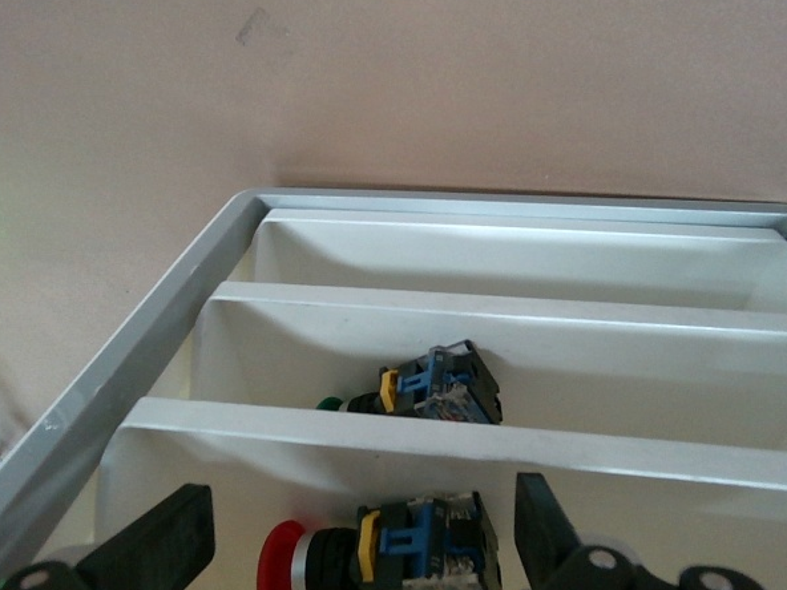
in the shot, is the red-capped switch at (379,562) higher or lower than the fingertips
Lower
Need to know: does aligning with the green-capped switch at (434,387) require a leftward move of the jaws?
No
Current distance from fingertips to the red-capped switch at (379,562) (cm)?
Around 1.8 cm
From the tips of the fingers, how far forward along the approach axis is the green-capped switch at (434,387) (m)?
Around 0.043 m
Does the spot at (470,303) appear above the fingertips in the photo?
Yes
